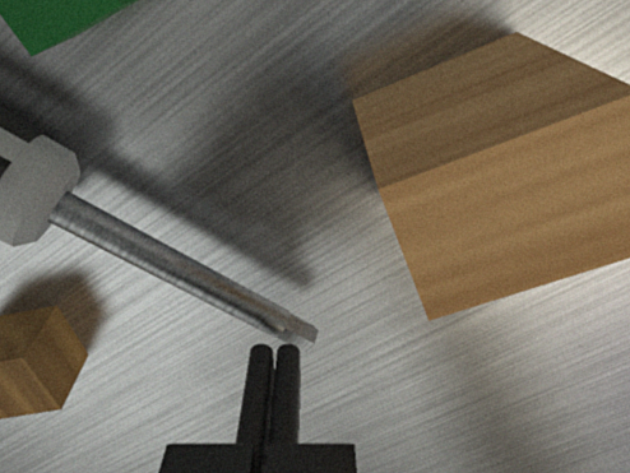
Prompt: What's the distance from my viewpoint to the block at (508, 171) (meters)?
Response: around 0.073 metres

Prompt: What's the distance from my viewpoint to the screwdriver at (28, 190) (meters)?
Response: around 0.098 metres

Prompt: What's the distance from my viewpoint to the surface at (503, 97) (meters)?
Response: around 0.083 metres

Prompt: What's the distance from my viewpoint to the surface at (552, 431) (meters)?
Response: around 0.181 metres

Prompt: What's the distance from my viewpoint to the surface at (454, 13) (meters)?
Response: around 0.104 metres

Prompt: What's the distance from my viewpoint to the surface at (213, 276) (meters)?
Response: around 0.122 metres

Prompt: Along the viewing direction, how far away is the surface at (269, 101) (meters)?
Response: around 0.113 metres

